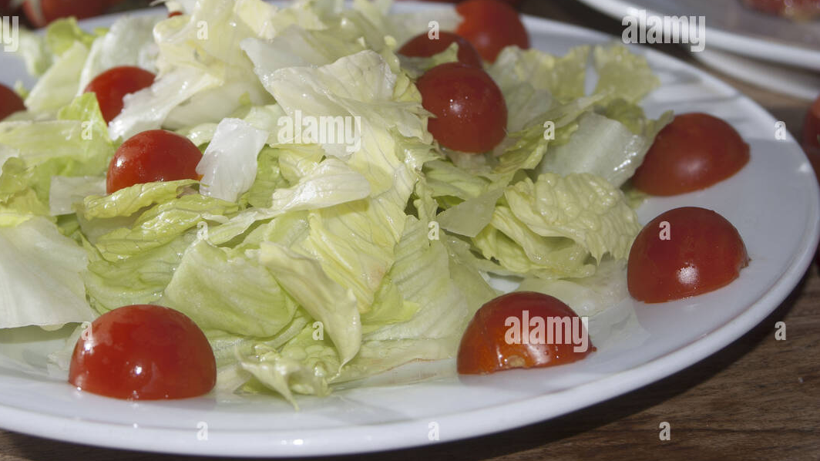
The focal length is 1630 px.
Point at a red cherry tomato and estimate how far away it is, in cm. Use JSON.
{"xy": [142, 356], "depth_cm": 33.1}
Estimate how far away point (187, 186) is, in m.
0.381
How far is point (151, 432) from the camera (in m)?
0.311
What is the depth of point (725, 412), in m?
0.366
